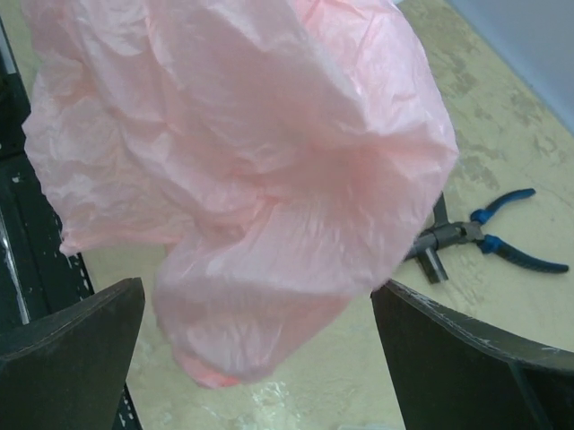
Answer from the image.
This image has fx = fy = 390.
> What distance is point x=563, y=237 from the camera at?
20.7 inches.
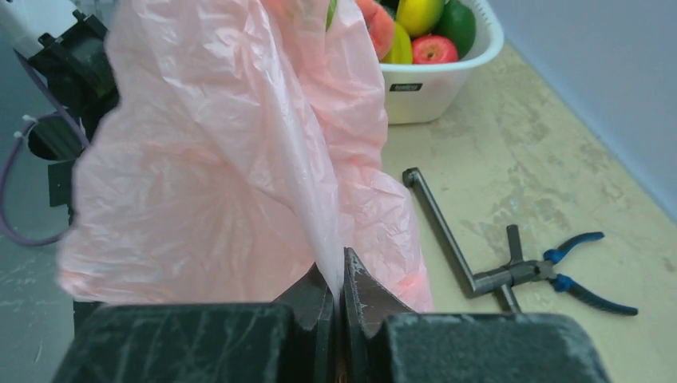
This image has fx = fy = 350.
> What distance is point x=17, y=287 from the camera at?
14.4 inches.
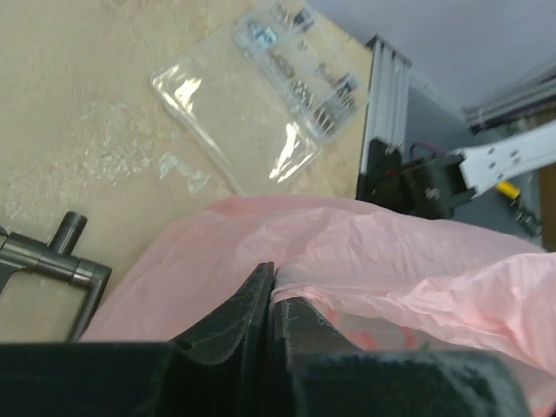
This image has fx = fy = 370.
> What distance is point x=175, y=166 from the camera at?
17.1 inches.
